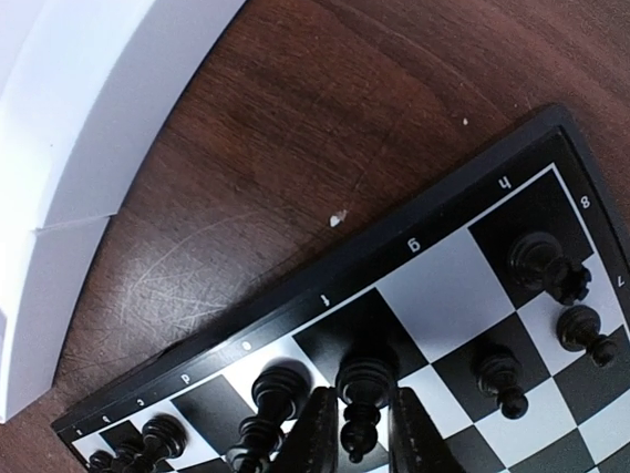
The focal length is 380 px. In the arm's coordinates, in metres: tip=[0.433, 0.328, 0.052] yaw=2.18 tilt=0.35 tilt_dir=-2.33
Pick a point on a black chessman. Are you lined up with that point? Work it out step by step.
Black chessman: pixel (534, 261)
Spot straight below the gripper: (362, 405)
Offset right in the image: about 0.047 m
Offset up in the image: about 0.037 m
Image right, in the arm's axes = (cos(yaw), sin(yaw)) = (cos(2.18), sin(2.18)) = (-0.572, 0.820)
Image up, in the arm's axes = (-sin(yaw), cos(yaw)) = (-0.820, -0.572)
Move = offset right * image right + offset up * image up = 0.047 * (-0.572, 0.820) + 0.037 * (-0.820, -0.572) = (-0.057, 0.017) m
Goal = tip + move = (0.433, 0.328) + (-0.057, 0.017) = (0.376, 0.345) m
Distance to move = sqrt((-0.057)^2 + 0.017^2) = 0.059 m
Lined up (within 0.02 m)? 0.059 >= 0.02, so no
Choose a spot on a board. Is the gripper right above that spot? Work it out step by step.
Board: pixel (423, 281)
Spot straight below the gripper: (362, 405)
Offset right in the image: about 0.016 m
Offset up in the image: about 0.030 m
Image right, in the arm's axes = (cos(yaw), sin(yaw)) = (cos(2.18), sin(2.18)) = (-0.572, 0.820)
Image up, in the arm's axes = (-sin(yaw), cos(yaw)) = (-0.820, -0.572)
Move = offset right * image right + offset up * image up = 0.016 * (-0.572, 0.820) + 0.030 * (-0.820, -0.572) = (-0.034, -0.004) m
Goal = tip + move = (0.433, 0.328) + (-0.034, -0.004) = (0.399, 0.324) m
Distance to move = sqrt((-0.034)^2 + (-0.004)^2) = 0.034 m
Lined up (within 0.02 m)? 0.034 >= 0.02, so no
